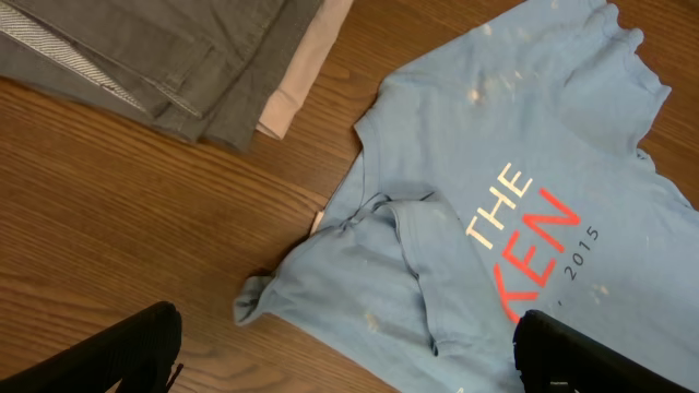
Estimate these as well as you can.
Which vertical direction in the frame gets the T-shirt at x=504, y=192 over to the grey trousers at x=176, y=61? Answer: up
To put the grey trousers at x=176, y=61 where the T-shirt at x=504, y=192 is, should it go right or left in the photo? Answer: right
Is 90 millimeters of forward travel too little to carry the fingertips to the point where they line up with the grey trousers at x=176, y=61? Reply YES or NO. Answer: YES
